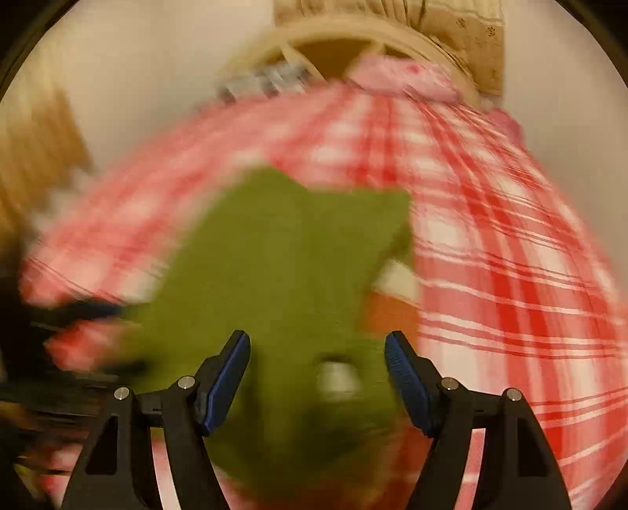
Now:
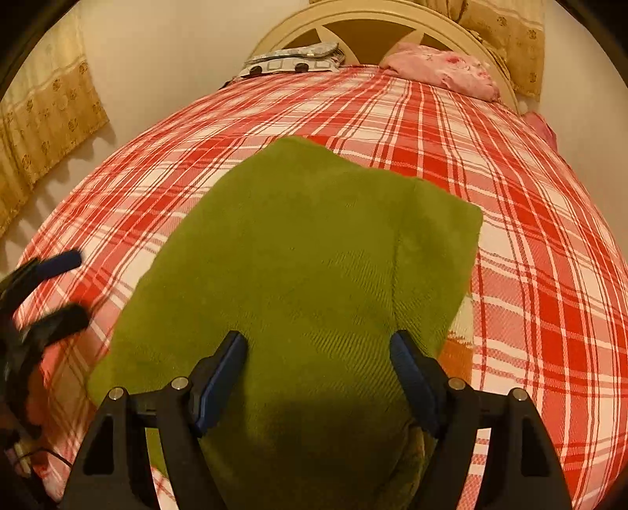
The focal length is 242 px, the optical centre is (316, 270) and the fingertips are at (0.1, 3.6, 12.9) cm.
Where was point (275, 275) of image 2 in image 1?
[267, 283]
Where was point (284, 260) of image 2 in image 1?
[273, 271]
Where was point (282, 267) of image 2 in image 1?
[273, 277]
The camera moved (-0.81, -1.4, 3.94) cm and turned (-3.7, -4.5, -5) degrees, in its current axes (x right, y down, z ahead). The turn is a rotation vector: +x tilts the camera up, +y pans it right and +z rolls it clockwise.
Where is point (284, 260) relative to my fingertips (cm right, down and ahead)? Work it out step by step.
Match in image 1: (273, 271)
Lens distortion: too large to triangulate
Depth ≈ 14.8 cm
Right of the camera = (x - centre x) · depth / focal length = (284 - 316) · 14.8 / 242 = -2.0 cm
Down from the camera = (y - centre y) · depth / focal length = (260 - 270) · 14.8 / 242 = -0.6 cm
Offset = (right, down, depth) - fingertips = (-2.0, -0.6, 14.8) - (0.1, 3.6, 12.9) = (-2.1, -4.2, 1.9) cm
Between the fingers? no
